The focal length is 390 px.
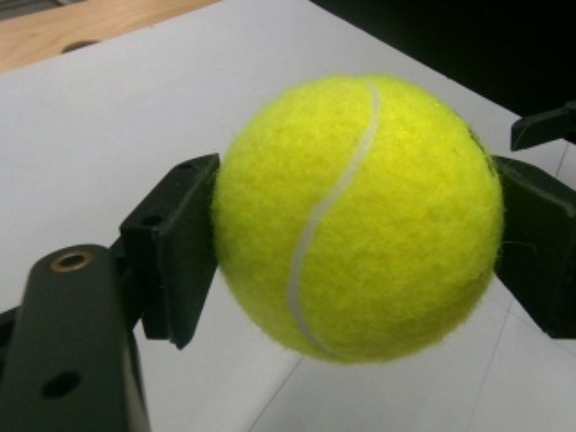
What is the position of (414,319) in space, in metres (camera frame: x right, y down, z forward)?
(0.026, 0.021, 0.078)

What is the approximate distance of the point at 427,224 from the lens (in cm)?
7.3

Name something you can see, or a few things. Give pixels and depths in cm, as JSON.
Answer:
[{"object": "yellow tennis ball", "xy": [359, 216], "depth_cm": 7.4}]

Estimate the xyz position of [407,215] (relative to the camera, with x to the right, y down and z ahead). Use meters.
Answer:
(0.023, 0.000, 0.073)

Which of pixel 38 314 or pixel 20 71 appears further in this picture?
pixel 20 71

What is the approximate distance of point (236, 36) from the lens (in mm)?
402

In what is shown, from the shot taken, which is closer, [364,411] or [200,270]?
[200,270]

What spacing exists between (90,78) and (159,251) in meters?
0.300

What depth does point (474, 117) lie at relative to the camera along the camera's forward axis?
0.390 meters

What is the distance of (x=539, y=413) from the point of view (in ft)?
0.684

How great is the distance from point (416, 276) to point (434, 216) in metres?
0.012

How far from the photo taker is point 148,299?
0.082 m

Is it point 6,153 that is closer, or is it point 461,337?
point 461,337

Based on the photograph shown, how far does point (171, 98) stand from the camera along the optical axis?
32.3cm

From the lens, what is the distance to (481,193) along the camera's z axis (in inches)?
3.08

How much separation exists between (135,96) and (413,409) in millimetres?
293

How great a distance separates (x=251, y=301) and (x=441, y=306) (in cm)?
4.2

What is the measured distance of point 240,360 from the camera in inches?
8.02
